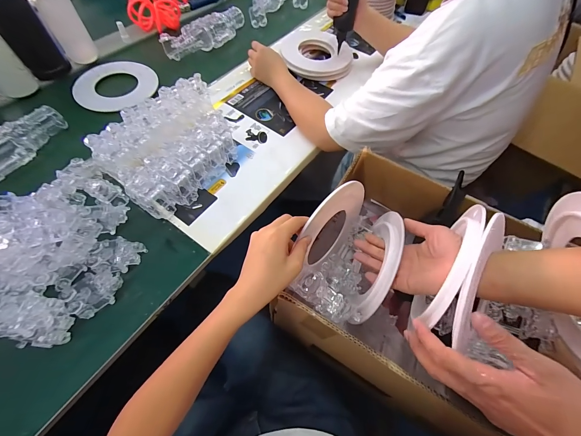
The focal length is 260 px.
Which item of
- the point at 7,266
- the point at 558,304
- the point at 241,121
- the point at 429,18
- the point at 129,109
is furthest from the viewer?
the point at 241,121

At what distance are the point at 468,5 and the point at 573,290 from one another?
1.276 ft

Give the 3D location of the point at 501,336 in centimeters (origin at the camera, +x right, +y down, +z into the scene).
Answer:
(19.9, 11.2, 24.7)

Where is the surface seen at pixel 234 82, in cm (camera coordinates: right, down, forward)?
(-14.2, -34.6, 67.0)

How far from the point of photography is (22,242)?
37.3 centimetres

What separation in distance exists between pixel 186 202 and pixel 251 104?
318mm

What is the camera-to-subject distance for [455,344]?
0.267 m

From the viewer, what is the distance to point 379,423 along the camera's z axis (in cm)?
97.0

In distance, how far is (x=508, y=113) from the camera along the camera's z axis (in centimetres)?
47.8

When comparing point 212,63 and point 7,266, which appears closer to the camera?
point 7,266

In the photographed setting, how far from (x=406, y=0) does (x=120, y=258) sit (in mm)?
1190

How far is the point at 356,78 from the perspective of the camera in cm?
71.0

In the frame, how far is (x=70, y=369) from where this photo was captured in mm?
397

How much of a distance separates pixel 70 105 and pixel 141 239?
0.391m

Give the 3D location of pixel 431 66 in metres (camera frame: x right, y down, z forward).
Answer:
(0.217, -0.234, 0.406)

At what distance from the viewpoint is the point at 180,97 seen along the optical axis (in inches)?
20.75

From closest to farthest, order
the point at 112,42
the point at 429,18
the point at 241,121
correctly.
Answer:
the point at 429,18, the point at 241,121, the point at 112,42

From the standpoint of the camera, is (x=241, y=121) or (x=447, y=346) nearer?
(x=447, y=346)

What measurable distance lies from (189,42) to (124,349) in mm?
742

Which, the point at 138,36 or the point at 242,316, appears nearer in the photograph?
the point at 242,316

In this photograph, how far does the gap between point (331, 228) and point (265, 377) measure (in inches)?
12.74

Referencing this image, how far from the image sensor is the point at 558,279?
25.5 centimetres

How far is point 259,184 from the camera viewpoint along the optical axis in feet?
1.774
